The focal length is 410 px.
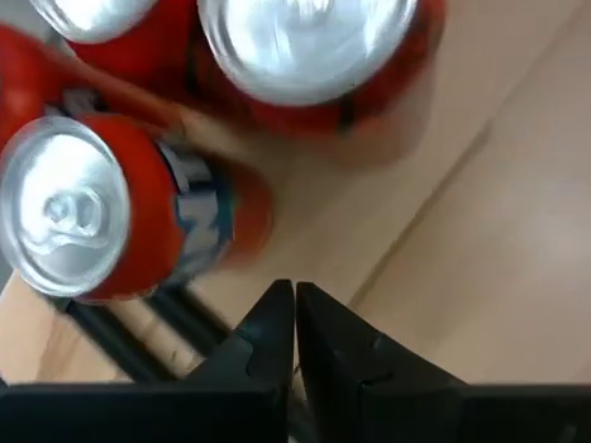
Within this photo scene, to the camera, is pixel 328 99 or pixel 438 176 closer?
pixel 328 99

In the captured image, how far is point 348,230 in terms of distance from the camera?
0.716ft

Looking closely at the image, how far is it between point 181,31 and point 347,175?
118 mm

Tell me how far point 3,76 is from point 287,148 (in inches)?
5.34

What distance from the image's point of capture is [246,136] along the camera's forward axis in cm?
23.3

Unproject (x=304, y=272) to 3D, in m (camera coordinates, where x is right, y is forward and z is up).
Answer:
(0.004, 0.225, -0.028)

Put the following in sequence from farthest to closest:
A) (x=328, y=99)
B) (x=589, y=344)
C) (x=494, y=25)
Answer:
(x=589, y=344)
(x=494, y=25)
(x=328, y=99)

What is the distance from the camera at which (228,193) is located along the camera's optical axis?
163 millimetres

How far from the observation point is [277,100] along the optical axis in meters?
0.102

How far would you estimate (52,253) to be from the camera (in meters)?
0.121

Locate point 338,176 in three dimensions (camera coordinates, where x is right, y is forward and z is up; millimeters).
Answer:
(22, 219, 23)

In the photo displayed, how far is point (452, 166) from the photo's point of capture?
8.10 inches

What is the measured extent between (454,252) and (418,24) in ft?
0.580

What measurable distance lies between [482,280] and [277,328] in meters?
0.202

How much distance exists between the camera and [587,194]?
231mm

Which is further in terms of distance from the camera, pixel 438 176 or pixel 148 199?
pixel 438 176

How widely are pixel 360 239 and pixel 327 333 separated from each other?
0.476ft

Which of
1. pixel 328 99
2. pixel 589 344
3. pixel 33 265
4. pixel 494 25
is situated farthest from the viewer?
pixel 589 344

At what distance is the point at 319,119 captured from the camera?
10.8 centimetres

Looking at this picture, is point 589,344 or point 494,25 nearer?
point 494,25

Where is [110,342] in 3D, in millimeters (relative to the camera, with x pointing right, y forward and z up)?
(-137, 290, -90)

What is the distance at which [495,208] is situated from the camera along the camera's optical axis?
242 millimetres

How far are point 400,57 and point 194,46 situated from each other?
2.63 inches
